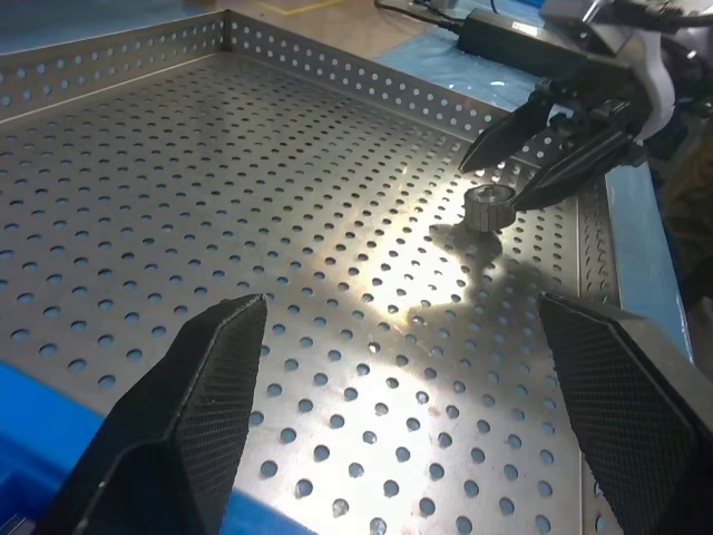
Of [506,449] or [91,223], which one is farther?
[91,223]

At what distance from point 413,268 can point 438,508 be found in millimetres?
137

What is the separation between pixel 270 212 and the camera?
10.74 inches

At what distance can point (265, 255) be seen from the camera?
0.243 m

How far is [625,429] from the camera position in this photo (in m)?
0.071

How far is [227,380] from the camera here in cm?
7.8

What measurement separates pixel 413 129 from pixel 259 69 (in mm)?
173

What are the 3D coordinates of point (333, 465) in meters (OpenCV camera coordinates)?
(-0.009, 0.075, 0.166)

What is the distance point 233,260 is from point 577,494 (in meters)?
0.196

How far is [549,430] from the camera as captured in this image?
0.197 m

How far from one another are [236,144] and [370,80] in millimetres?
175

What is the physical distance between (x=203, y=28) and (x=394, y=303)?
1.187 ft

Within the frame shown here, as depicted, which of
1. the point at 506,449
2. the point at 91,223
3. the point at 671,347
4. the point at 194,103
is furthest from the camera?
the point at 194,103

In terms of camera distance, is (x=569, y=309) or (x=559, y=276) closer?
(x=569, y=309)

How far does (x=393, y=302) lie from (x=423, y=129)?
9.57 inches

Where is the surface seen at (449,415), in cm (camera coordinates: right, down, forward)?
(4.1, 6.5, 19.5)

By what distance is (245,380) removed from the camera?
0.291 ft

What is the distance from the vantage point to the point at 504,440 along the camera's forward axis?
18.9 centimetres

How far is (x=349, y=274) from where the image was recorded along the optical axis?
247mm

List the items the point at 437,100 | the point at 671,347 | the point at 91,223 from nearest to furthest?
the point at 671,347
the point at 91,223
the point at 437,100

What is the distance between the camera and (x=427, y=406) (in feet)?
0.638

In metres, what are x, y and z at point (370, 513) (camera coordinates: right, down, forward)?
(0.004, 0.088, 0.156)

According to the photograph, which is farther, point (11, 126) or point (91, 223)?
point (11, 126)
